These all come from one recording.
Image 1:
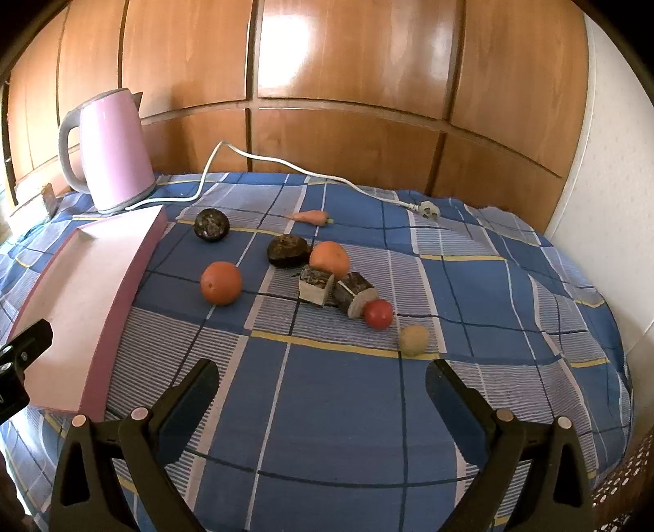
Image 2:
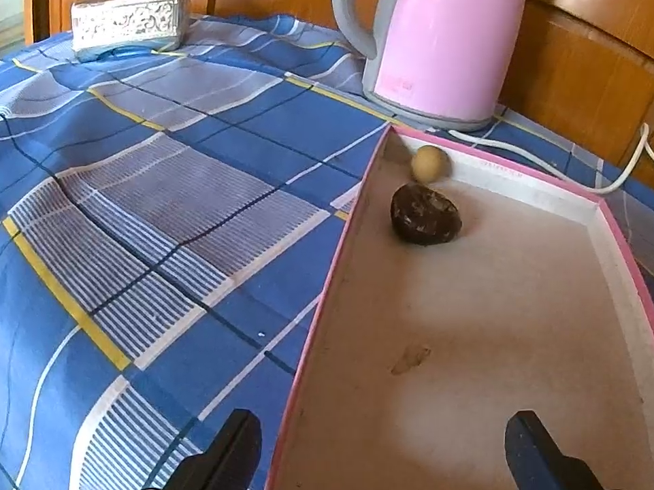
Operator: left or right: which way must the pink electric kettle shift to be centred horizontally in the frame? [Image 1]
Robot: right
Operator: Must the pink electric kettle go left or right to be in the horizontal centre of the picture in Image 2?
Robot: left
